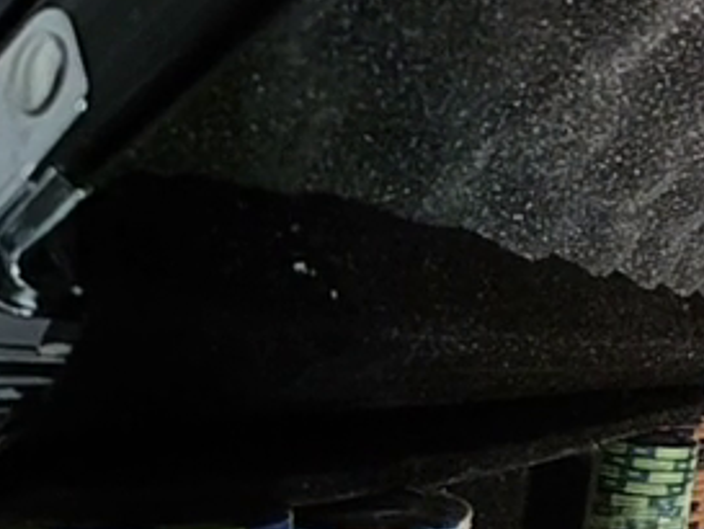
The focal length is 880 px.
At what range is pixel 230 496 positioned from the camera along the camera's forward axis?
3.50 inches

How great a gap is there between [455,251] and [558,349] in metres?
0.044

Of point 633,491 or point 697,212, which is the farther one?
point 633,491

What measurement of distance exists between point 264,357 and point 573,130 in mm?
54

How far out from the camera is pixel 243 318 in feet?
0.304

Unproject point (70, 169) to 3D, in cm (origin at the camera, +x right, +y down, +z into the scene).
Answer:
(-2.0, -0.7, 6.0)

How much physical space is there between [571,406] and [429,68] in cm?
10.6

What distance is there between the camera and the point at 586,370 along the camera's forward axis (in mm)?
180

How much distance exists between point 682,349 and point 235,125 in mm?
189

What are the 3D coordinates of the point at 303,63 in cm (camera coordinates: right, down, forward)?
(-0.4, -1.9, 8.2)

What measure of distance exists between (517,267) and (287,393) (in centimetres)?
5.8

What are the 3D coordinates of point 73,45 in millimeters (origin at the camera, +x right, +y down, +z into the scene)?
(-20, -16, 59)

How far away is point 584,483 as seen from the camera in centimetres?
23.4

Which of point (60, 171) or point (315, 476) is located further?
point (315, 476)

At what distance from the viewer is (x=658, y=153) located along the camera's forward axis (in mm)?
138

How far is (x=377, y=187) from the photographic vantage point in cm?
10.9

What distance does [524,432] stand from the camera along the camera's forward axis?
15.5 centimetres

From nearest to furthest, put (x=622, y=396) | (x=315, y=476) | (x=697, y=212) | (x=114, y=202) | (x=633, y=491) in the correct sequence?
(x=114, y=202) → (x=315, y=476) → (x=697, y=212) → (x=622, y=396) → (x=633, y=491)

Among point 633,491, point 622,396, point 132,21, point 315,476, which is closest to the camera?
point 132,21

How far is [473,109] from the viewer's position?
102 millimetres

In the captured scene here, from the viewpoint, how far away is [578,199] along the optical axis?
14.1cm

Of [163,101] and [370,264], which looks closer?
[163,101]

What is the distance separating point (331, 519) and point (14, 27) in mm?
78
